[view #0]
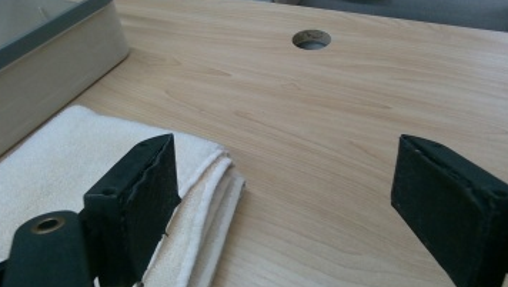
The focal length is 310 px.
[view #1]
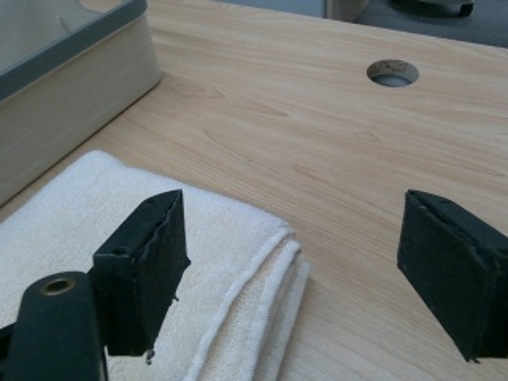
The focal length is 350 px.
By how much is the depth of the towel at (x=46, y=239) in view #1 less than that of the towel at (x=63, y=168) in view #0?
0.031 m
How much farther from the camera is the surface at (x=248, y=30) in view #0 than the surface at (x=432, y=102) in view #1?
0.122 m
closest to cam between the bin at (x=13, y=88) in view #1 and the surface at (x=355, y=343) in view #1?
The surface at (x=355, y=343) in view #1
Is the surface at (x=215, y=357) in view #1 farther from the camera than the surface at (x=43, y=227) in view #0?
Yep
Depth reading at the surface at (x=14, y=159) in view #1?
0.272 m
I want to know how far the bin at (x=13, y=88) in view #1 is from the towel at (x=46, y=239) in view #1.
0.135 m
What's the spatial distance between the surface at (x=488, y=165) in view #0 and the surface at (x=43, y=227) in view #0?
0.292 m
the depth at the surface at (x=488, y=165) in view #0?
0.244 m
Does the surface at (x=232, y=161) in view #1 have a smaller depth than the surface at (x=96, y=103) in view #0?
Yep
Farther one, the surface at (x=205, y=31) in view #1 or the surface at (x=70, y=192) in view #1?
The surface at (x=205, y=31) in view #1
